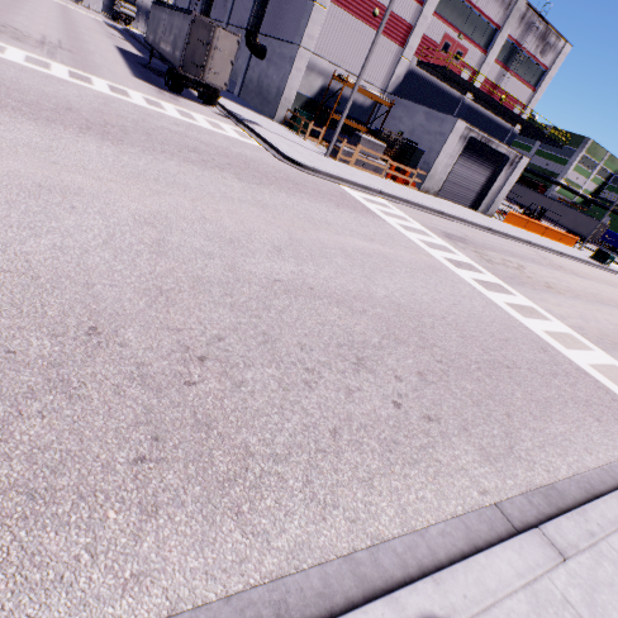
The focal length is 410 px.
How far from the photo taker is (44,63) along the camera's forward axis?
14916 mm

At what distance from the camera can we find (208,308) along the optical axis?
5.57 metres

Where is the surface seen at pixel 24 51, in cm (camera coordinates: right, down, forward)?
(-1112, -1007, 1539)

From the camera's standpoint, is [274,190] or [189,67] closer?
[274,190]

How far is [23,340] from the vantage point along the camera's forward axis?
3800mm

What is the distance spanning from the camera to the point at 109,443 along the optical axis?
329 centimetres

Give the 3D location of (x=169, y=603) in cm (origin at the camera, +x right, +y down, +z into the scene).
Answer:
(-89, 186, 257)

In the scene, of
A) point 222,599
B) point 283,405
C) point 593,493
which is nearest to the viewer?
point 222,599

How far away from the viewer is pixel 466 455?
204 inches

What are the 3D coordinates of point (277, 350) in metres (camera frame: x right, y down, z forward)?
(-0.42, 0.55, 5.42)

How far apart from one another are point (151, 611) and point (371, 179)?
2292cm

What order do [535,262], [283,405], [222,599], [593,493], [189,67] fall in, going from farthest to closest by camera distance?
[535,262] → [189,67] → [593,493] → [283,405] → [222,599]

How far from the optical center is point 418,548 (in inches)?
142

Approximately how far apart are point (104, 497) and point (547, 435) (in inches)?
252

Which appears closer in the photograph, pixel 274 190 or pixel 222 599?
pixel 222 599

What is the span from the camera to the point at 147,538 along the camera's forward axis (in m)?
2.82

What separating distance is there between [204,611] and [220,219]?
7304 mm

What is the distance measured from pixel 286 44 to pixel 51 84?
20.2 m

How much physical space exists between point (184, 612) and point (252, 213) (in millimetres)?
8541

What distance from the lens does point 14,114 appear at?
8.92 metres

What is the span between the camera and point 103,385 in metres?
3.75

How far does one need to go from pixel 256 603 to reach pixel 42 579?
133 centimetres

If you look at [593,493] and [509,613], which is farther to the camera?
[593,493]
